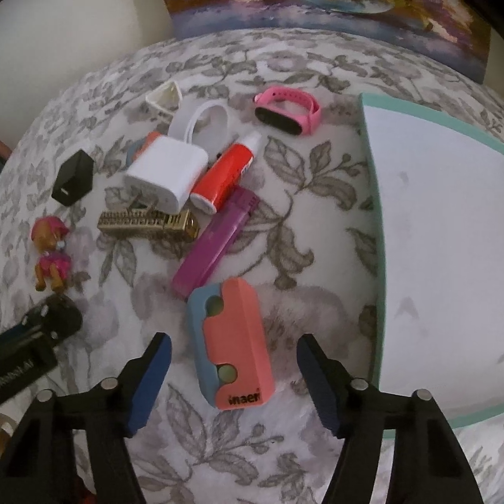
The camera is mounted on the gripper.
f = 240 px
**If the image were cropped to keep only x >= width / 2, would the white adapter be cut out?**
yes

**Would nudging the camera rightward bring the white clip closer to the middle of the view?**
no

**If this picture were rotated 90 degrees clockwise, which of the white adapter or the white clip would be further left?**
the white adapter

